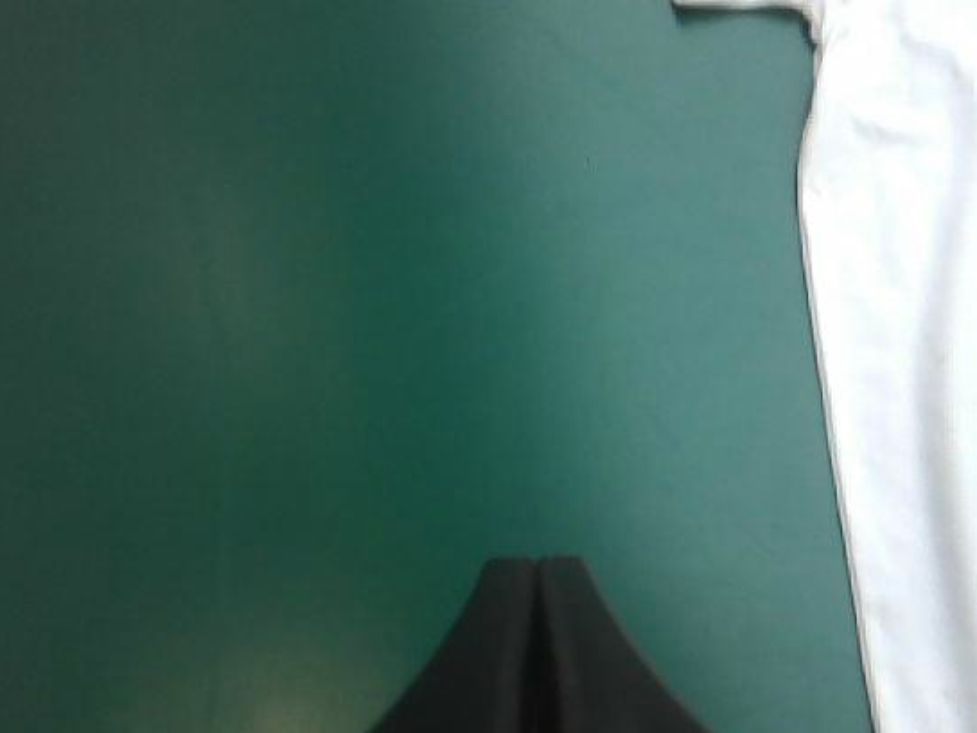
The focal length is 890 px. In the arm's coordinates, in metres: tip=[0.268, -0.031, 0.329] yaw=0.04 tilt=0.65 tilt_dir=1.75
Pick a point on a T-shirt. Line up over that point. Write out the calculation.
T-shirt: pixel (958, 157)
Spot straight below the gripper: (610, 632)
Offset right in the picture ≈ 0.165 m
Offset up in the picture ≈ 0.202 m
Picture right, in the arm's axes = (cos(yaw), sin(yaw)) = (cos(0.04), sin(0.04)) = (0.999, 0.040)
Picture up, in the arm's axes = (-sin(yaw), cos(yaw)) = (-0.040, 0.999)
Move = offset right × picture right + offset up × picture up = 0.165 × (0.999, 0.040) + 0.202 × (-0.040, 0.999) = (0.157, 0.208) m
New position = tip + move = (0.268, -0.031) + (0.157, 0.208) = (0.425, 0.177) m
Length of the move = √(0.157² + 0.208²) = 0.261 m
Already lined up (within 0.02 m)? 0.261 ≥ 0.02, so no
